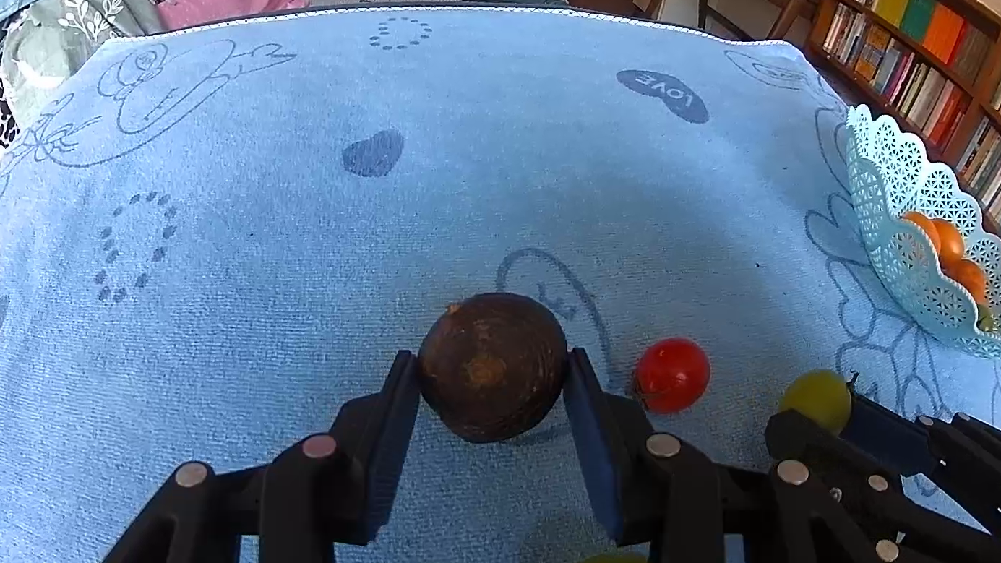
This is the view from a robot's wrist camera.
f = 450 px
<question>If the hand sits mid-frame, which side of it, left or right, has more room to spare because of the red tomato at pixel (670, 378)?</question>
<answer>left</answer>
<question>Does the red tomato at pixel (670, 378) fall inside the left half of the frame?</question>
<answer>no</answer>
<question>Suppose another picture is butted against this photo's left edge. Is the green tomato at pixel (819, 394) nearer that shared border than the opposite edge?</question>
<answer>no</answer>
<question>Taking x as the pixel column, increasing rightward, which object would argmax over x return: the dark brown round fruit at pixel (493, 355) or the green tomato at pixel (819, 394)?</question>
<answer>the green tomato</answer>
